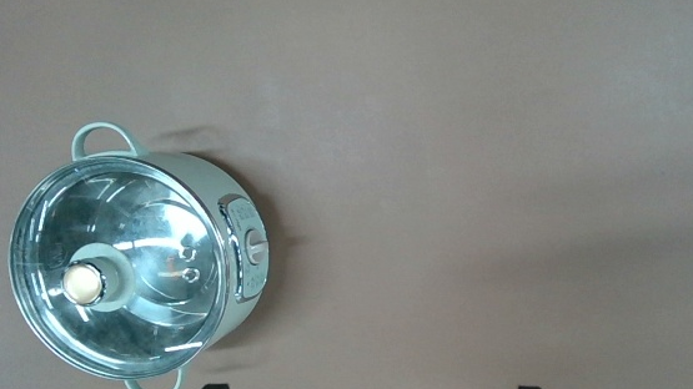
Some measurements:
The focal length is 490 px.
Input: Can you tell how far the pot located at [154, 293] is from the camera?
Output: Depth: 581 millimeters.
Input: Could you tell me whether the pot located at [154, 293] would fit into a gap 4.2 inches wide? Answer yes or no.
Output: no
